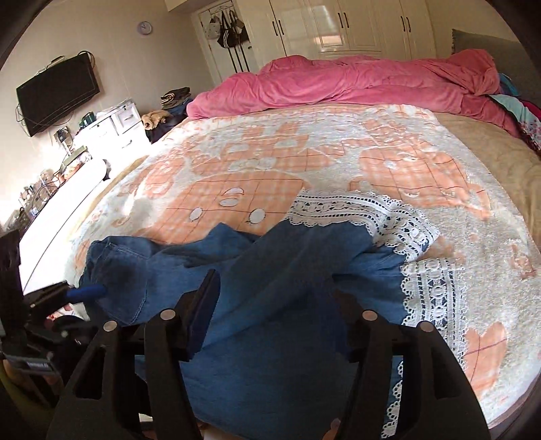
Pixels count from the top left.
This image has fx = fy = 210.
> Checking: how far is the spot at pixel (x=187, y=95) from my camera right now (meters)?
Maybe 1.954m.
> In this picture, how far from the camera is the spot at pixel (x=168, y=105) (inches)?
It's roughly 73.3in from the lens.
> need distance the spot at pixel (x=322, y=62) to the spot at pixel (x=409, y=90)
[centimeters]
It comes to 93.5cm.
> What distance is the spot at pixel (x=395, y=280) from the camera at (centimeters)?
The depth is 16.0cm.
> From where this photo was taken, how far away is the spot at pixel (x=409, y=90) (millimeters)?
Approximately 497mm.
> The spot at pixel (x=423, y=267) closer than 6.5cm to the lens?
no
